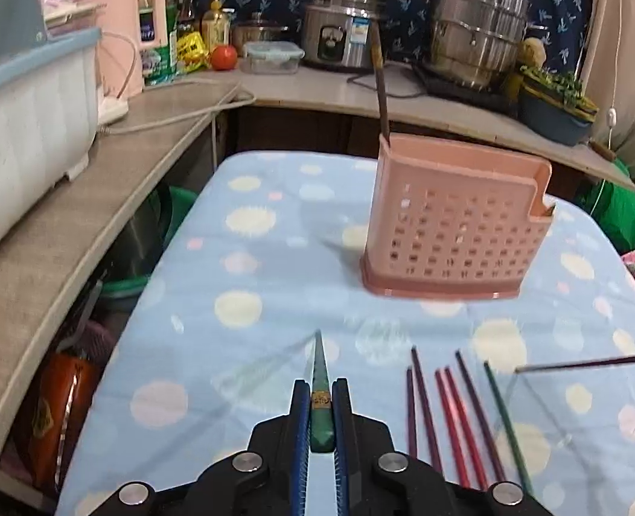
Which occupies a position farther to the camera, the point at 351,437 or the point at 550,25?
the point at 550,25

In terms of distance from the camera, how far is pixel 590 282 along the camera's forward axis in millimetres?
414

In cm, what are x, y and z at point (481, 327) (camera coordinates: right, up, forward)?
(16.5, -6.7, 34.2)

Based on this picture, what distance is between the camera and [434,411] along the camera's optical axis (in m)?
0.273

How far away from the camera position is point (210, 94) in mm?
646

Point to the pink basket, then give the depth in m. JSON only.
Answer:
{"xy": [451, 231], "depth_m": 0.318}

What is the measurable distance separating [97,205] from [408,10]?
1.198 meters

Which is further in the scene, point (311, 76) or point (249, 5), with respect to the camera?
point (249, 5)

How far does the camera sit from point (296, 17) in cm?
111.1

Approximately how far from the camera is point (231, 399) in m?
0.270

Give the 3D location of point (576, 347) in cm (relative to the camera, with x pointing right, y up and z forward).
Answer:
(28.4, -9.1, 32.6)

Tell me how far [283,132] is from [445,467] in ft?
2.712

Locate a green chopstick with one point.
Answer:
(320,409)

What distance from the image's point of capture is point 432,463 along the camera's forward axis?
23.8cm

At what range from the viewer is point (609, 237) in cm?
91.4

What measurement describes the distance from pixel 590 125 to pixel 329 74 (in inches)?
28.82

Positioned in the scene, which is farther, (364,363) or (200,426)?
(364,363)

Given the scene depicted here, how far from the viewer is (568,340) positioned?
0.332 metres

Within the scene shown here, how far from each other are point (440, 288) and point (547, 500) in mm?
232
